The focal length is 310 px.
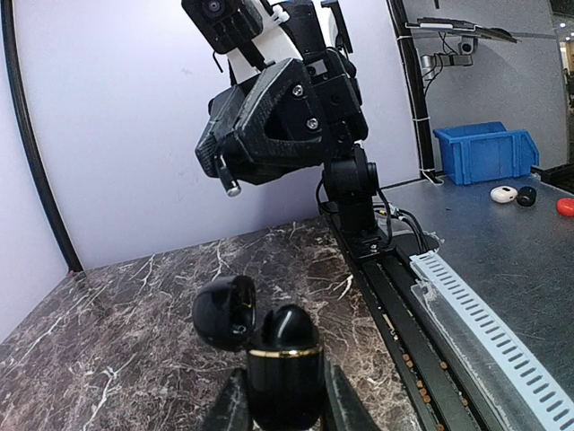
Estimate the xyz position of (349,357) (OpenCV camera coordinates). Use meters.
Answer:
(0.071, 0.143, 0.284)

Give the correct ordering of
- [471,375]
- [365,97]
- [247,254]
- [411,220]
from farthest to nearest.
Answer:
[365,97]
[247,254]
[411,220]
[471,375]

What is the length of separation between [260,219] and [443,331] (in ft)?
1.770

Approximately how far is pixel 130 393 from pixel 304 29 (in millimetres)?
415

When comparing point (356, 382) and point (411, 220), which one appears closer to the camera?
point (356, 382)

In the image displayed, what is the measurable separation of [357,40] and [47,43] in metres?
0.816

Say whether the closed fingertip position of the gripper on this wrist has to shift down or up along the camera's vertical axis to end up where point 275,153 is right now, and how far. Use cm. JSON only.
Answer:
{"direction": "up", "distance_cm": 8.3}

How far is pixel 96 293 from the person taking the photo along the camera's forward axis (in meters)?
0.561

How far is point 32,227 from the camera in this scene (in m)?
0.641

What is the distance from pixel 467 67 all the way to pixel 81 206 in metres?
1.250

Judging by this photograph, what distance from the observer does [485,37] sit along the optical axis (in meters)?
0.565

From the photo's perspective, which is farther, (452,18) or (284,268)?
(452,18)

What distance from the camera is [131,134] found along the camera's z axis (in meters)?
0.674

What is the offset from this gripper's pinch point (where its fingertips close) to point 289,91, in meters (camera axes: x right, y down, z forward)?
(0.003, -0.124, 0.071)

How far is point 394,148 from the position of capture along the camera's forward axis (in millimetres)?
707

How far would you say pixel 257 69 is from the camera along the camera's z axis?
0.192 metres

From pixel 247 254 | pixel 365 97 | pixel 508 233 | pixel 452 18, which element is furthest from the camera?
pixel 452 18

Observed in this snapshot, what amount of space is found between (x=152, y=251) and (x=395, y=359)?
0.687 metres

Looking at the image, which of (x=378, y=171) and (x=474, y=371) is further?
(x=378, y=171)

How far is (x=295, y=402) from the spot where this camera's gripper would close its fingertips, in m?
0.024

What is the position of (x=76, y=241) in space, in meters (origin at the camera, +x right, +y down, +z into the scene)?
(-0.594, 0.074, 0.766)

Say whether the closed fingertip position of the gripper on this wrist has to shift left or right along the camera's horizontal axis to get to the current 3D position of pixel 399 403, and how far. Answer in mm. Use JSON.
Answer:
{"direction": "right", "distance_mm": 100}

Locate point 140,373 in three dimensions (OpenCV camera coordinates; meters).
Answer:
(-0.171, 0.192, 0.319)

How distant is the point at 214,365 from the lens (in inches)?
12.40

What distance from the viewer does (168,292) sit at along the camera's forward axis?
0.503 meters

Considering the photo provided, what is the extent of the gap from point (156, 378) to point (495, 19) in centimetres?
129.8

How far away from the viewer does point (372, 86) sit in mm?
657
